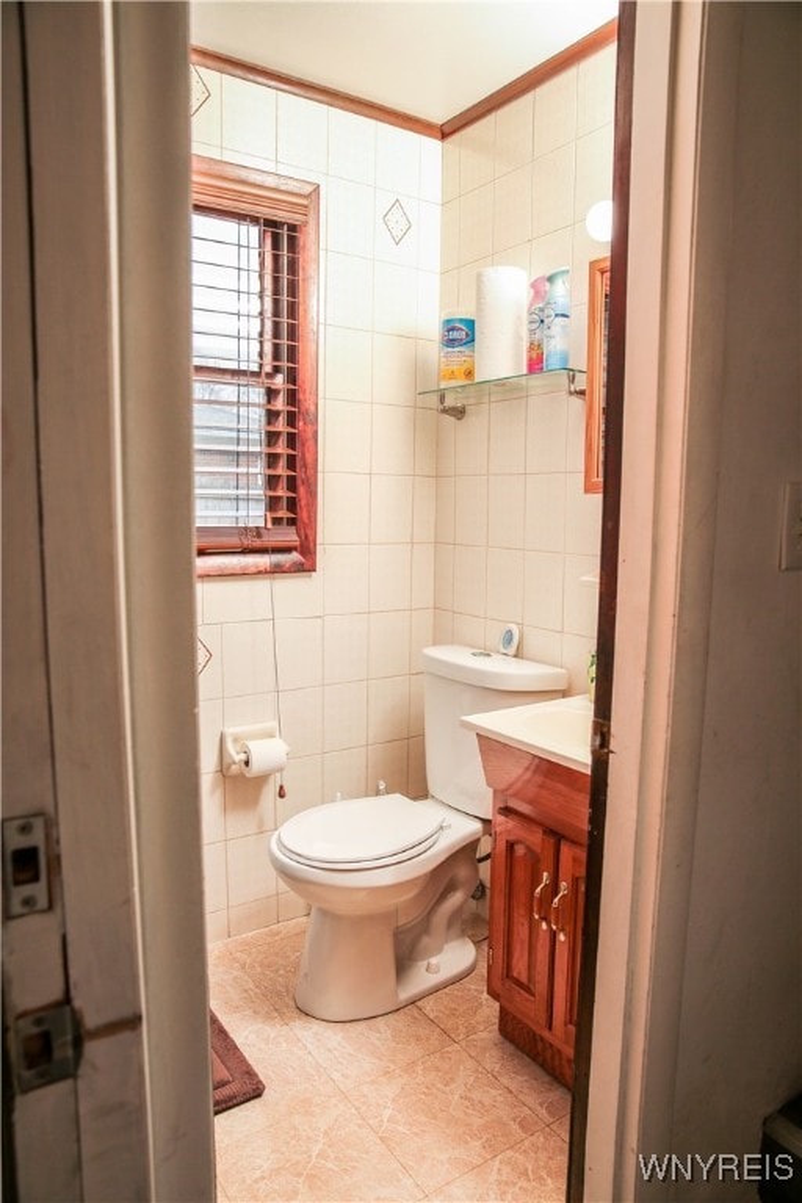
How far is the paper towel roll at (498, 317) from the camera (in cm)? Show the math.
Endpoints: (503, 266), (499, 379)
Physical span ≈ 30.5 cm
Apparent span = √((503 − 499)² + (379 − 266)²) = 113 px
Focal length ≈ 770 px
Depth = focal length × physical span ÷ apparent span = 770 × 30.5 ÷ 113 = 207.8 cm
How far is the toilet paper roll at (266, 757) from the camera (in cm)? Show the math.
Endpoints: (243, 757), (288, 757)
Physical span ≈ 12.4 cm
Apparent span = 288 − 243 = 45 px
Depth = focal length × physical span ÷ apparent span = 770 × 12.4 ÷ 45 = 212.2 cm
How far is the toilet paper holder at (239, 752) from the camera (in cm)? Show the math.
Endpoints: (220, 735), (278, 735)
Physical span ≈ 16.6 cm
Apparent span = 278 − 220 = 58 px
Depth = focal length × physical span ÷ apparent span = 770 × 16.6 ÷ 58 = 220.4 cm
